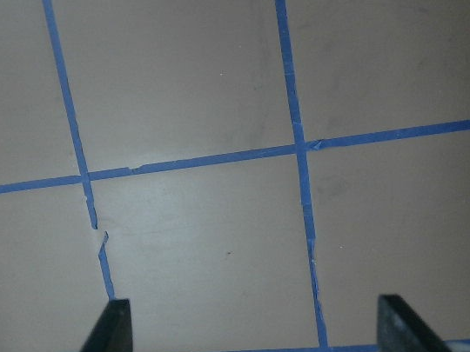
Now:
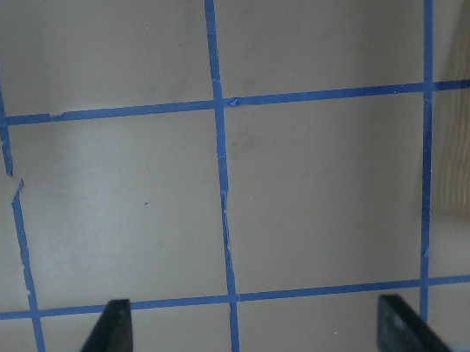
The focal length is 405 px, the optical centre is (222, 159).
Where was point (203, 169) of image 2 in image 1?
[286, 217]
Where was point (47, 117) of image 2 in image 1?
[127, 171]
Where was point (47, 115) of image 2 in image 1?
[127, 168]
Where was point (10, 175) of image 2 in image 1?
[95, 228]
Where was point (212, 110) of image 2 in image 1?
[294, 155]
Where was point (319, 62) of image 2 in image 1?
[415, 95]
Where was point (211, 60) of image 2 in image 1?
[291, 102]
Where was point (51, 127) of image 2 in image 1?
[131, 180]
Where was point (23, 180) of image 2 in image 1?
[107, 232]
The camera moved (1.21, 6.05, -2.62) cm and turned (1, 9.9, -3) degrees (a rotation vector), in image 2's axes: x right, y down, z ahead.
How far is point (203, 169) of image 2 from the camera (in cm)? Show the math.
Same point in image 1: (286, 217)
Lens distortion: small
Corrected for the turn = (286, 217) rotated by (-1, -9.9, 3) degrees = (212, 225)
Disparity in y = 225 - 169 = 56 px
Pixels from centre = 225 - 159 = 66 px
Depth = (focal length * move down - pixels from centre * move ahead) / disparity = (405 * 6.05 - 66 * (-2.62)) / 56 = (2450.25 - (-172.92)) / 56 = 2623.17 / 56 = 46.8 cm
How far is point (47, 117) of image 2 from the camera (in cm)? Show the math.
Same point in image 1: (127, 171)
Lens distortion: small
Corrected for the turn = (127, 171) rotated by (-1, -9.9, 3) degrees = (48, 172)
Disparity in y = 172 - 117 = 55 px
Pixels from centre = 172 - 159 = 13 px
Depth = (focal length * move down - pixels from centre * move ahead) / disparity = (405 * 6.05 - 13 * (-2.62)) / 55 = (2450.25 - (-34.06)) / 55 = 2484.31 / 55 = 45.2 cm
